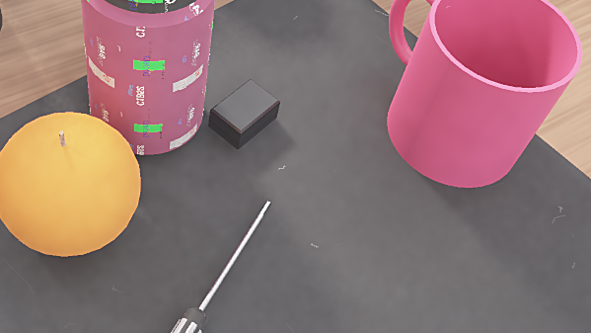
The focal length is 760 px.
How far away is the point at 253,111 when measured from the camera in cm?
49.2

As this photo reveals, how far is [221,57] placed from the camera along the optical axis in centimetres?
54.1

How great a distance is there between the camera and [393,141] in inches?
20.49

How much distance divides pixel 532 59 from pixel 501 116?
0.08 meters

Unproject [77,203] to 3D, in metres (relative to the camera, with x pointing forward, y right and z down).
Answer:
(0.383, -0.111, 0.019)

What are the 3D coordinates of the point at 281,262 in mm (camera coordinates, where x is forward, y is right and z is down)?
(456, -8, 57)

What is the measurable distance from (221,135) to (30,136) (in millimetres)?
140

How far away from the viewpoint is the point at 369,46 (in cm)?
57.1

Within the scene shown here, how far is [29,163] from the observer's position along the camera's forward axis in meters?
0.38

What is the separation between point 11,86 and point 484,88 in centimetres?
30.3

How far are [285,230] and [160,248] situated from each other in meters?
0.08

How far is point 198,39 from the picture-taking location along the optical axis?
41.3 centimetres

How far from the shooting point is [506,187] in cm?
51.6

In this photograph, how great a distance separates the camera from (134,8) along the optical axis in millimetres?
378
